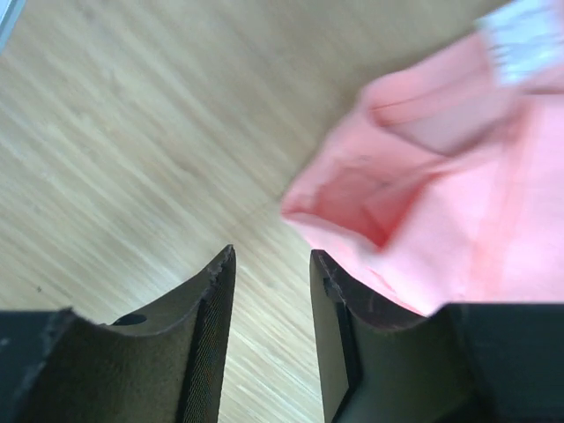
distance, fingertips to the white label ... 14.8 cm
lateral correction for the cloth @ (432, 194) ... right
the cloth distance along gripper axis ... 5.2 cm
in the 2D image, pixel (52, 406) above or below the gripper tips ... below
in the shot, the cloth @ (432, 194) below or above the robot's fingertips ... above
